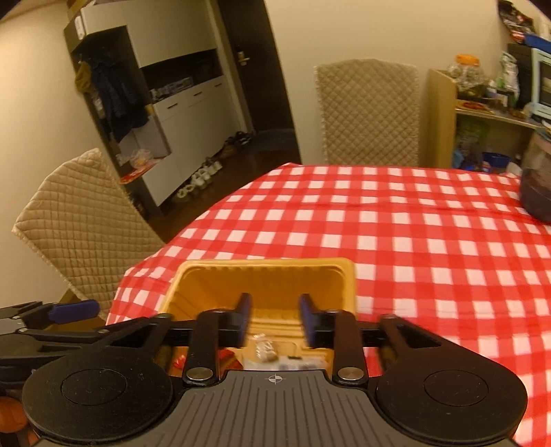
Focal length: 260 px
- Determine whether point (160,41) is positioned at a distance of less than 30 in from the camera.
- No.
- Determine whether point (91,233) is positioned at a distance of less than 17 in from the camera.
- No.
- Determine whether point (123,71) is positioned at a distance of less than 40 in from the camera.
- No.
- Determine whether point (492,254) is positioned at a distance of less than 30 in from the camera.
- Yes.
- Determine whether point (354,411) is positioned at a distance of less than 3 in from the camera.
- Yes.
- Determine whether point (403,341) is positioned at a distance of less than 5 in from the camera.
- Yes.
